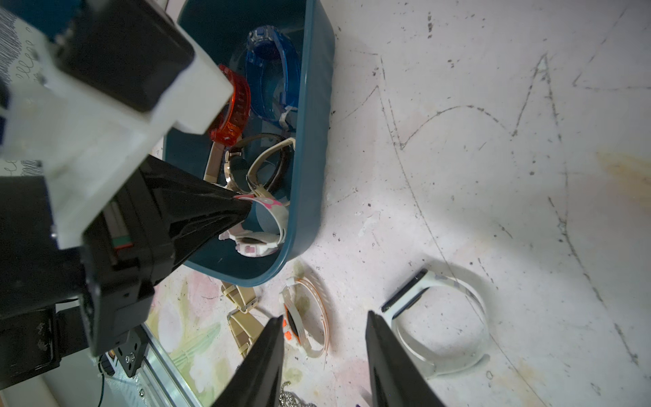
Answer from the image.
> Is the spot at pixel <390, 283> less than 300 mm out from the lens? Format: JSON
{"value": true}
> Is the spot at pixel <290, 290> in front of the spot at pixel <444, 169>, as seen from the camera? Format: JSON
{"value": false}
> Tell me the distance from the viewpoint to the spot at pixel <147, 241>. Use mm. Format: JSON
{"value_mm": 104}
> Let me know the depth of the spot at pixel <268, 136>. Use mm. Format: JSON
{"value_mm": 219}
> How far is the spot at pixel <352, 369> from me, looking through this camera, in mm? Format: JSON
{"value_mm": 199}
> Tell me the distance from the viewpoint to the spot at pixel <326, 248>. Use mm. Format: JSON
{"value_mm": 214}
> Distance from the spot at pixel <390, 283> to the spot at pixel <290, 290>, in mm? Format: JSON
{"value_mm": 101}
